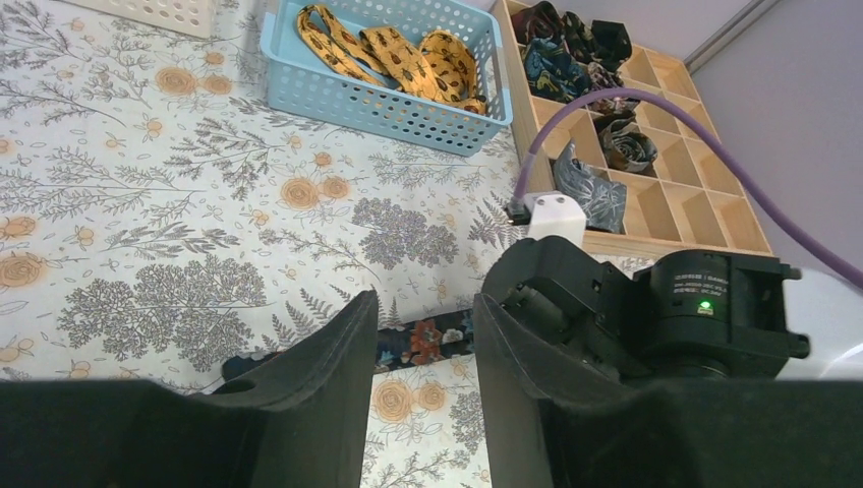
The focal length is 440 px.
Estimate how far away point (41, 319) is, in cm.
33.8
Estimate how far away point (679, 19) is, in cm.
81.9
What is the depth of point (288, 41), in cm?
55.4
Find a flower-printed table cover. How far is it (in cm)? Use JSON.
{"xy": [208, 214], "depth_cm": 42.5}
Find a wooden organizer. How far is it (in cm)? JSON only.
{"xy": [687, 203], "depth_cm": 73.8}
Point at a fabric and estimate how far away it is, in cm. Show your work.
Pixel: (433, 68)
Endpoints: (297, 26), (477, 76)
Apparent span = √((477 − 297)² + (76 − 26)²) = 187 px
Physical span ≈ 24.9 cm
Distance from the camera = focal length × physical span / apparent span = 440 × 24.9 / 187 = 58.6 cm
